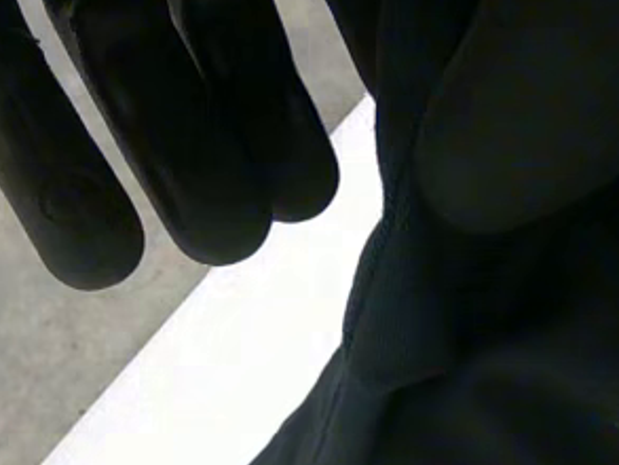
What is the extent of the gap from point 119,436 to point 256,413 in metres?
0.123

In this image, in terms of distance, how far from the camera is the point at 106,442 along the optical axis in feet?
1.441

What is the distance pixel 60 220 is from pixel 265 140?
38mm

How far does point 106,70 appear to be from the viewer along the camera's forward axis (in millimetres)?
130

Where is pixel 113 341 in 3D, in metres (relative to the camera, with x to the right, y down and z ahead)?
(-0.123, 0.069, 0.517)

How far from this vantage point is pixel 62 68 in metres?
0.508

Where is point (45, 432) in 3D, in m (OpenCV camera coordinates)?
(-0.161, 0.122, 0.499)

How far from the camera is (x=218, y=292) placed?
0.494 m

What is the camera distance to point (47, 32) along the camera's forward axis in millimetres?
504

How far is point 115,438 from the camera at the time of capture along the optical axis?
0.437m

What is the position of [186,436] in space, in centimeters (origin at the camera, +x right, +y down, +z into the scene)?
(-5.6, 9.4, 37.6)

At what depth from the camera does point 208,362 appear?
0.423m

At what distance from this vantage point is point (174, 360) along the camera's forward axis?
461 millimetres

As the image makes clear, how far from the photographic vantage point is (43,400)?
1.637ft
